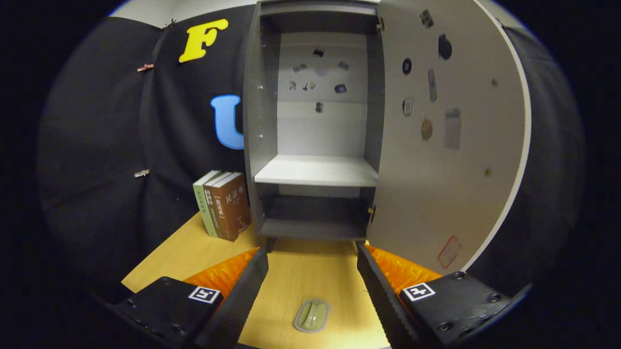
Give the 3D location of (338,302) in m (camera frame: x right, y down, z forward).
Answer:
(0.071, 0.385, 0.384)

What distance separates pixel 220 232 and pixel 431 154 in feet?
2.27

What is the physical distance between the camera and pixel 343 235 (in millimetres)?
532

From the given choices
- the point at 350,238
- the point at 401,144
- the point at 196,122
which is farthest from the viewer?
the point at 196,122

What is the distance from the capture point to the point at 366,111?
2.201 ft

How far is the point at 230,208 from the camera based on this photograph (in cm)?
60.3

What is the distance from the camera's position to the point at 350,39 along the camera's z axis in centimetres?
55.6

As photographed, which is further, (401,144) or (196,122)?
(196,122)

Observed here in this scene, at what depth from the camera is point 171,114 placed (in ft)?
2.24

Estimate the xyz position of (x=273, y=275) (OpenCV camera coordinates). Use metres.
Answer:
(-0.109, 0.342, 0.480)

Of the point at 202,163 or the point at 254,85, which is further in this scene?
the point at 202,163

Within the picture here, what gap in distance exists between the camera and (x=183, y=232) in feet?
2.02

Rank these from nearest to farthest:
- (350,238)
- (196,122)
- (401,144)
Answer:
(401,144) < (350,238) < (196,122)

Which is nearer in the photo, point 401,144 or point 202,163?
point 401,144

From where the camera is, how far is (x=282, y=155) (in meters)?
0.72

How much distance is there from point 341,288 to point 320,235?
19.6cm

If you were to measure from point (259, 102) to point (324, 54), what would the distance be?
14.61 inches

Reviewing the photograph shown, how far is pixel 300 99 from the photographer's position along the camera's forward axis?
0.67 meters

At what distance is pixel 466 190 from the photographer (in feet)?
0.59

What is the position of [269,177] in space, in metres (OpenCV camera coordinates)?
(-0.113, 0.011, 0.511)

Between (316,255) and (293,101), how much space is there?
63.5 cm

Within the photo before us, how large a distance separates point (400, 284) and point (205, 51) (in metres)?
1.03

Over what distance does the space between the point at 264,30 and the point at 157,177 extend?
96.7 centimetres
